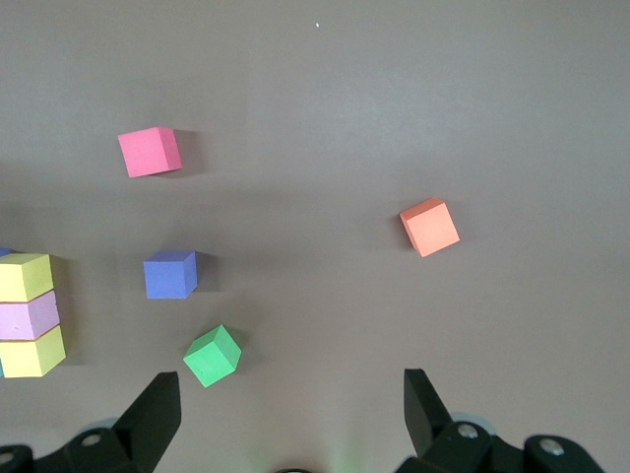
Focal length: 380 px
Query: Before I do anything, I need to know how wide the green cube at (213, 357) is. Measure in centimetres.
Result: 8.3 centimetres
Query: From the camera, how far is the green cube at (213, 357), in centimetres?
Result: 59.4 centimetres
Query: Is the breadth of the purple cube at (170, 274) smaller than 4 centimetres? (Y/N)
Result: N
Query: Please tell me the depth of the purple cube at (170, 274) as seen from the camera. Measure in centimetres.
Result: 56.4 centimetres
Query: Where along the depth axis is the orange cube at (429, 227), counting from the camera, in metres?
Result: 0.549 metres
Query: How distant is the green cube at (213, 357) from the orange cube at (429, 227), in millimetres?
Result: 385 millimetres
